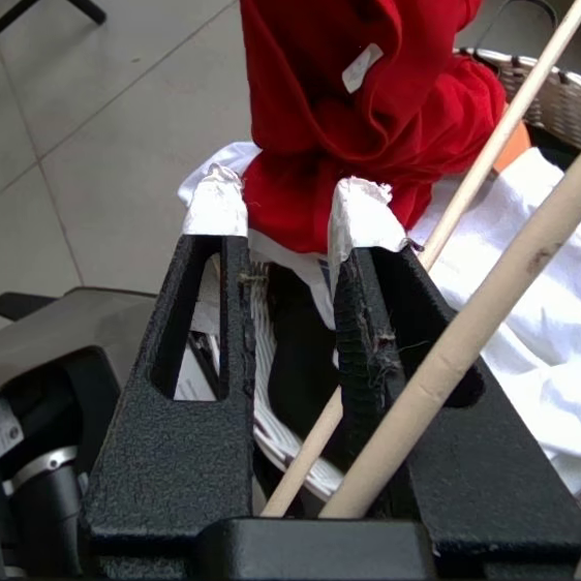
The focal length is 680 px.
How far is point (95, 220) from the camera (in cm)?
114.5
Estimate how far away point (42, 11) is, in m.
1.436
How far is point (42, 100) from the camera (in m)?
1.331
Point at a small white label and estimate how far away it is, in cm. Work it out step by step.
Location: (355, 74)
Edge pixels: (344, 86), (381, 50)
Apparent size = √((381 - 344)² + (86 - 50)²) = 52 px
Physical size ≈ 3.2 cm
Depth = focal length · physical size / apparent size = 680 · 3.2 / 52 = 41.8 cm
